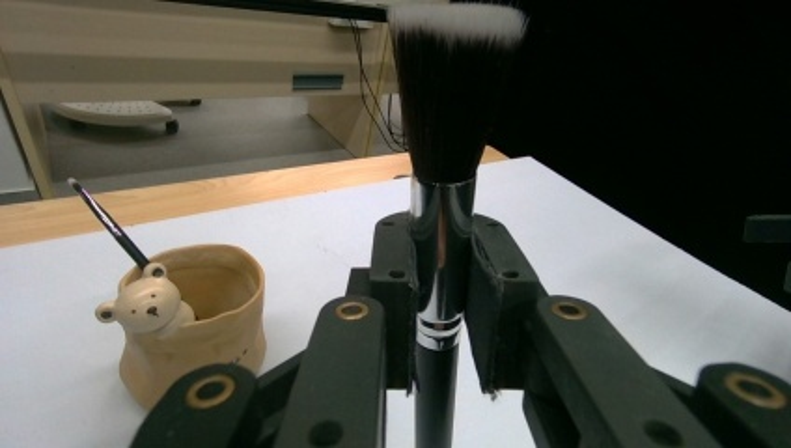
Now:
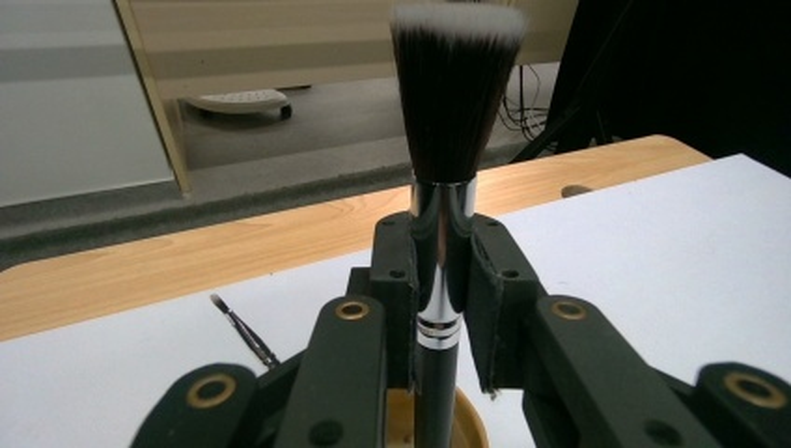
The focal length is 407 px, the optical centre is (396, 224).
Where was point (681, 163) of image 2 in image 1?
[490, 162]
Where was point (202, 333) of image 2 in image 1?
[62, 267]
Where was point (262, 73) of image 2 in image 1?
[142, 84]
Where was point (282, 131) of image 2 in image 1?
[167, 146]
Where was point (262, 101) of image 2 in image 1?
[144, 115]
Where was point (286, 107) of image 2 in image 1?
[172, 122]
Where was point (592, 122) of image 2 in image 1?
hidden
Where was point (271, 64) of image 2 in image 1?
[153, 76]
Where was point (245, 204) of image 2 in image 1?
hidden
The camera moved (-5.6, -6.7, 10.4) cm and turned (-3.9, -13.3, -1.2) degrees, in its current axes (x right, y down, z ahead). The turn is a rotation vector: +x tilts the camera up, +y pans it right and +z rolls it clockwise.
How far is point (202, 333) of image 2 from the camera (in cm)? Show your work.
Match in image 1: (62, 267)
Lens distortion: small
Without the rotation = (62, 267) rotated by (3.9, 13.3, 1.2) degrees = (197, 230)
Shift in y = 230 - 333 = -103 px
Pixels from centre = 230 - 224 = 6 px
Depth = (focal length * move down - pixels from centre * move ahead) / shift = (407 * (-6.7) - 6 * 10.4) / (-103) = (-2726.9 - 62.4) / (-103) = -2789.3 / (-103) = 27.1 cm
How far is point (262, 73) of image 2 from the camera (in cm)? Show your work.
Match in image 1: (142, 84)
Lens distortion: small
Without the rotation = (142, 84) rotated by (3.9, 13.3, 1.2) degrees = (257, 65)
Shift in y = 65 - 73 = -8 px, too small to triangulate
Depth by eye ≈ 124.5 cm
